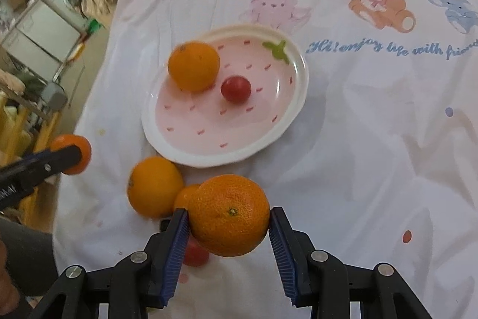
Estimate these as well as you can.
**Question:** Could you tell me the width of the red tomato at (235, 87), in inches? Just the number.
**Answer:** 1.3

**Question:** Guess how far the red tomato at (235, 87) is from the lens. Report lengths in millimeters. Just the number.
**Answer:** 233

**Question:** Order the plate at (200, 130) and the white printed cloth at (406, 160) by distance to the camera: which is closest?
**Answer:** white printed cloth

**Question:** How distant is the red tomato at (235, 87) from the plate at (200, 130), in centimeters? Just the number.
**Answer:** 6.4

